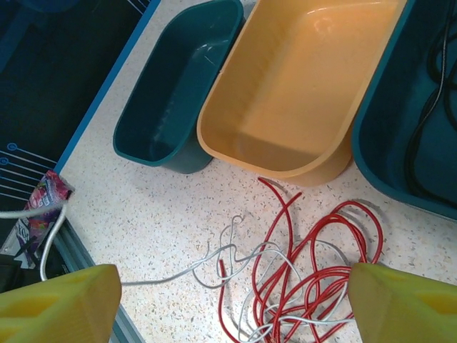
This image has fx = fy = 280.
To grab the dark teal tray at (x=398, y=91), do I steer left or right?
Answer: Right
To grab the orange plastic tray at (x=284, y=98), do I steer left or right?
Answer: Right
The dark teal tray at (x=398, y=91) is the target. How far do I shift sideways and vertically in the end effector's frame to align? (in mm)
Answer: Right: 139 mm, then up: 32 mm
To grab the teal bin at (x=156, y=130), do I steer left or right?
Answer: Left
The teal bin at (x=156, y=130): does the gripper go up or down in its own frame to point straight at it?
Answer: Down
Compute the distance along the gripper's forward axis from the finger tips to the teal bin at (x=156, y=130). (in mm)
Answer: 364 mm
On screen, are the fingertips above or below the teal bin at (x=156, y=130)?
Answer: Below
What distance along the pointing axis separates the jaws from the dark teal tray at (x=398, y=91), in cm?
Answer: 17.0 cm
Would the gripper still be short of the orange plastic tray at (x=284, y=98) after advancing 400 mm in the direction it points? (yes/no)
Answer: No
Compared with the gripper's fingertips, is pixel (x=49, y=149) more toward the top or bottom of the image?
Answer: Top
